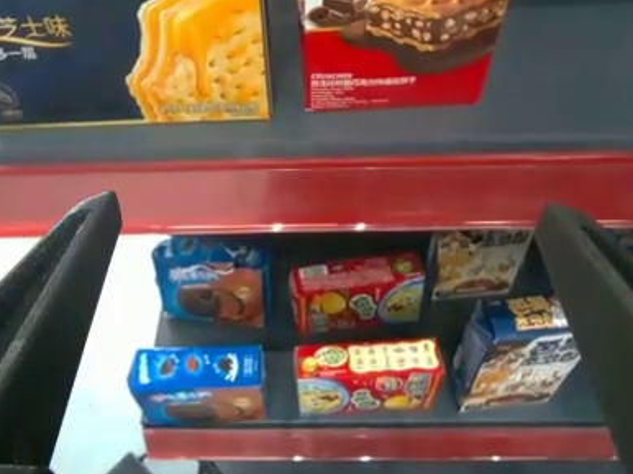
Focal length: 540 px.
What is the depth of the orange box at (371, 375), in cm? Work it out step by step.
Actual span ≈ 14.5 cm
Opposite edges: (298, 380), (443, 372)
Apparent span = √((443 − 298)² + (380 − 372)²) = 145 px
Distance = focal length × actual span ÷ apparent span = 540 × 14.5 ÷ 145 = 54.0 cm
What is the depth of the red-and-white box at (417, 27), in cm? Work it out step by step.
Actual span ≈ 8.8 cm
Opposite edges: (304, 27), (499, 27)
Apparent span = 499 − 304 = 195 px
Distance = focal length × actual span ÷ apparent span = 540 × 8.8 ÷ 195 = 24.4 cm
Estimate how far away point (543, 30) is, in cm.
32.5
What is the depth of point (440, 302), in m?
0.620
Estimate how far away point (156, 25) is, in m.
0.233
